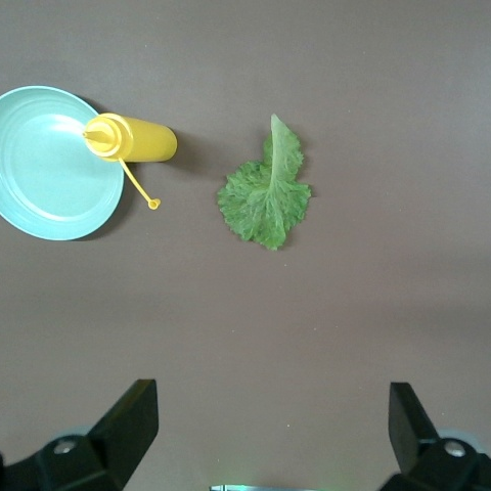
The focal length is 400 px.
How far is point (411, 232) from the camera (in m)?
0.547
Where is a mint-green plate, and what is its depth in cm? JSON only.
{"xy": [42, 179], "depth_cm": 53.9}
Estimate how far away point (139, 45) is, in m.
0.502
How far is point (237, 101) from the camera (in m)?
0.515
